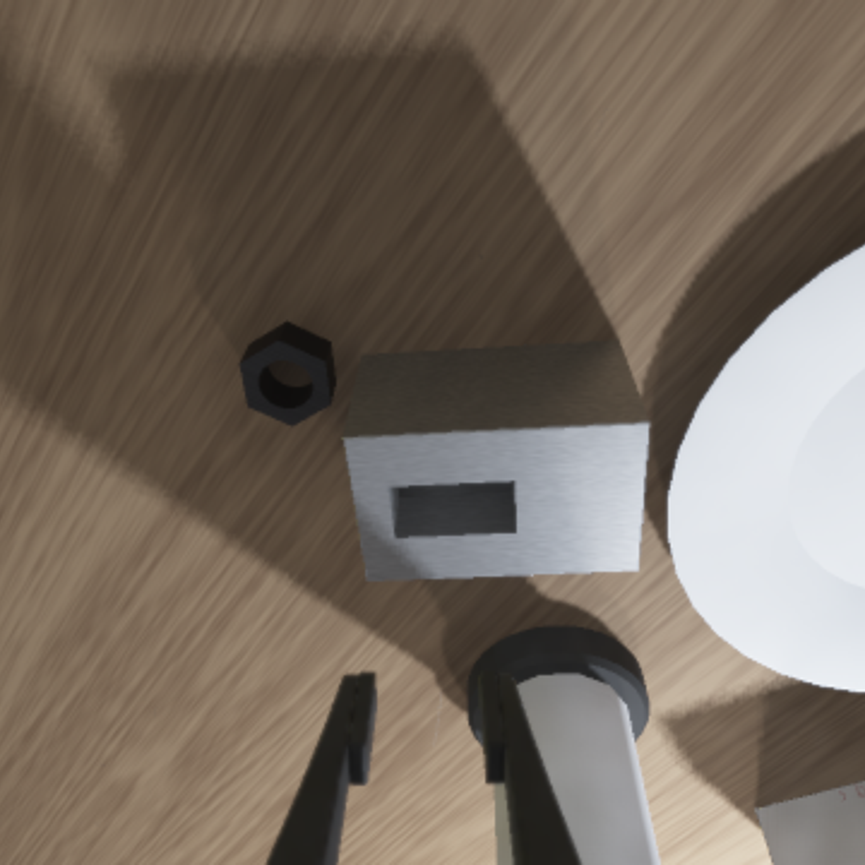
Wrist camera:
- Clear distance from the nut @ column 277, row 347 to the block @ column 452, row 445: 11mm
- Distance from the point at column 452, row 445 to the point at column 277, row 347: 78mm
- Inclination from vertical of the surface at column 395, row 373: 0°
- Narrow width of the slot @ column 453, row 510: 23mm
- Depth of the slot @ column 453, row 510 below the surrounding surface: 24mm
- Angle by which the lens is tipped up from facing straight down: 33°
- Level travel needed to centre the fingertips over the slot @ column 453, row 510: 76mm
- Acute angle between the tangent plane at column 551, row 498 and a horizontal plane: 0°
